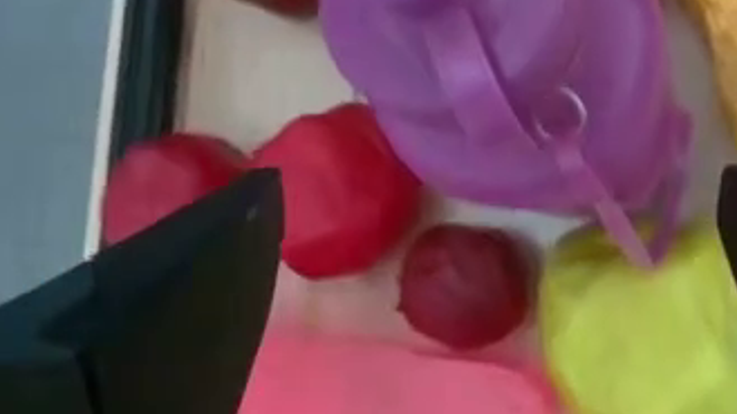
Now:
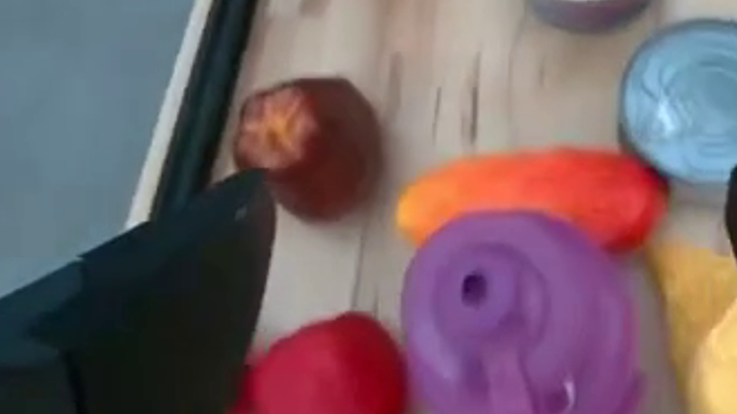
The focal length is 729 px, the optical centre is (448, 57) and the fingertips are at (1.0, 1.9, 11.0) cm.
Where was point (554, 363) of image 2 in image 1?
[530, 50]
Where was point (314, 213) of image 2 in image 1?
[291, 5]
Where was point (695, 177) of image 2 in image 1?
out of view
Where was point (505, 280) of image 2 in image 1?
out of view
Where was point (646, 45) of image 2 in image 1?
out of view
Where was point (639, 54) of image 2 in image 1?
out of view
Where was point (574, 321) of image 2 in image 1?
out of view
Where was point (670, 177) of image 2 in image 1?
out of view
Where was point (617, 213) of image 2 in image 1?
out of view
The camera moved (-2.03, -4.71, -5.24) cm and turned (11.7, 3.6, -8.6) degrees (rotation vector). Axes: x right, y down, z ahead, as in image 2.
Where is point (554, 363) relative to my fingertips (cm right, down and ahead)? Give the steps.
Same point in image 1: (530, 50)
Lens distortion: small
Corrected for the turn = (530, 50) rotated by (-11.7, -3.6, 8.6) degrees = (474, 209)
Shift in y = 209 - 363 = -154 px
Pixels from centre = 209 - 57 = 152 px
Depth = (focal length * move down - pixels from centre * move ahead) / shift = (729 * (-4.71) - 152 * (-5.24)) / (-154) = (-3433.59 - (-796.48)) / (-154) = -2637.11 / (-154) = 17.1 cm
Right of the camera = (x - centre x) * depth / focal length = (554 - 448) * 17.1 / 729 = 2.5 cm
Down from the camera = (y - centre y) * depth / focal length = (363 - 57) * 17.1 / 729 = 7.2 cm
From the fingertips = (right, down, depth) - fingertips = (2.5, 7.2, 17.1) - (1.0, 1.9, 11.0) = (1.5, 5.3, 6.1) cm
If I closed now, would that point be between the fingertips? no
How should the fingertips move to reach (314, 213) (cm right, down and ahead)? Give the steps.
Same point in image 1: (291, 5)
Lens distortion: small
Corrected for the turn = (291, 5) rotated by (-11.7, -3.6, 8.6) degrees = (240, 127)
Shift in y = 127 - 213 = -86 px
Pixels from centre = 127 - 57 = 70 px
Depth = (focal length * move down - pixels from centre * move ahead) / shift = (729 * (-4.71) - 70 * (-5.24)) / (-86) = (-3433.59 - (-366.8)) / (-86) = -3066.79 / (-86) = 35.7 cm
Right of the camera = (x - centre x) * depth / focal length = (314 - 448) * 35.7 / 729 = -6.6 cm
Down from the camera = (y - centre y) * depth / focal length = (213 - 57) * 35.7 / 729 = 7.6 cm
From the fingertips = (right, down, depth) - fingertips = (-6.6, 7.6, 35.7) - (1.0, 1.9, 11.0) = (-7.6, 5.7, 24.7) cm
If I closed now, would that point be between the fingertips? no
